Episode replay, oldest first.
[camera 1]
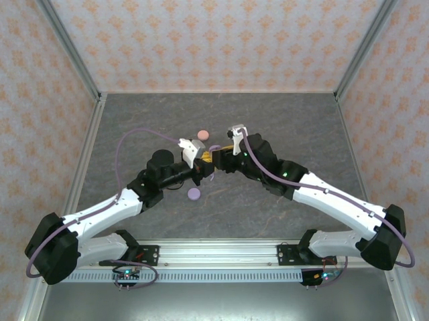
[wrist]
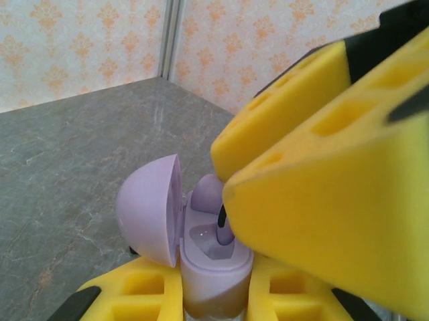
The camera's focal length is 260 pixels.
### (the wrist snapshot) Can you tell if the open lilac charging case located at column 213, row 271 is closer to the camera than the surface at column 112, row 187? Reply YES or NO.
YES

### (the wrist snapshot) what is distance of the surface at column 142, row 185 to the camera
around 7.1 cm

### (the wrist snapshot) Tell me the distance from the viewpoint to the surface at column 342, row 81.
around 9.4 cm

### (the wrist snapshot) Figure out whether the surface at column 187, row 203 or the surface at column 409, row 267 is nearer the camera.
the surface at column 409, row 267

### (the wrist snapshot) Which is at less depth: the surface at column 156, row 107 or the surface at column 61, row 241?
the surface at column 61, row 241

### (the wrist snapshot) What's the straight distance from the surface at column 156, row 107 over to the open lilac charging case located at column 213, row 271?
around 61.8 cm

